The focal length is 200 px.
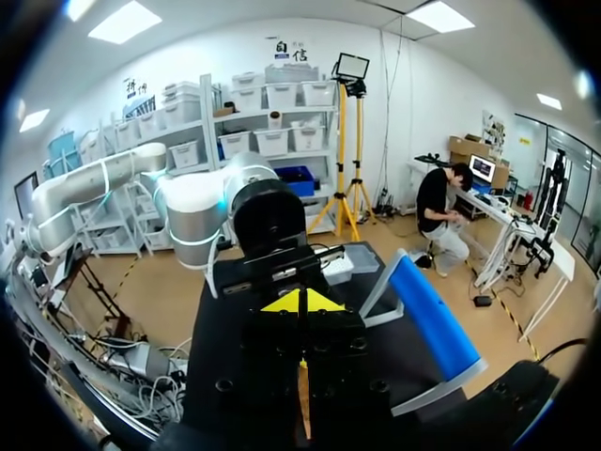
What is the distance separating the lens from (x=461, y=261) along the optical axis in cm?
122.7

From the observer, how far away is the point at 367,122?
7.047 ft

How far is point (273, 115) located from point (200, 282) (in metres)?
1.63

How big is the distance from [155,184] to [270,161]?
1894 millimetres

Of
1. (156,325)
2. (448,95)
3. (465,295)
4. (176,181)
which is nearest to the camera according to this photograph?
(176,181)

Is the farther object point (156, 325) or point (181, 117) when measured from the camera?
point (181, 117)

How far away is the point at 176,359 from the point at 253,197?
1388 mm

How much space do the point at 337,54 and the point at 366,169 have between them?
1544mm

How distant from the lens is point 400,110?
6.956 feet

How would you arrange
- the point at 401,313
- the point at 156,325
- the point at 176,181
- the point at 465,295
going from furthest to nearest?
the point at 465,295
the point at 156,325
the point at 401,313
the point at 176,181

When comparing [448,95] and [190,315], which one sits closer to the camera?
[190,315]

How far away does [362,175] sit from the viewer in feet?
8.11

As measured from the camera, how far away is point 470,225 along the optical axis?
2.23 meters

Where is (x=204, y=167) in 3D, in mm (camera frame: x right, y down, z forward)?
(-938, -484, 1644)

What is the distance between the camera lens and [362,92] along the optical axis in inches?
60.60

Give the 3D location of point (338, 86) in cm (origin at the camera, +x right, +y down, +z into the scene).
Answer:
(29.4, -114.6, 142.3)

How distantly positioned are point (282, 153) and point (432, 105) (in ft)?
7.85

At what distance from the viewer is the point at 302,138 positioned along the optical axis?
1655 millimetres

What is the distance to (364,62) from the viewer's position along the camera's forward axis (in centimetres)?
119.4

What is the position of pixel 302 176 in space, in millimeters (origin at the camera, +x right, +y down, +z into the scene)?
(-19, -468, 2115)

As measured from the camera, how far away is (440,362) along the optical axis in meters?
0.19

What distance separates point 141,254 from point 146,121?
167.7cm

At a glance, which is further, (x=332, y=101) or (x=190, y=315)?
(x=332, y=101)
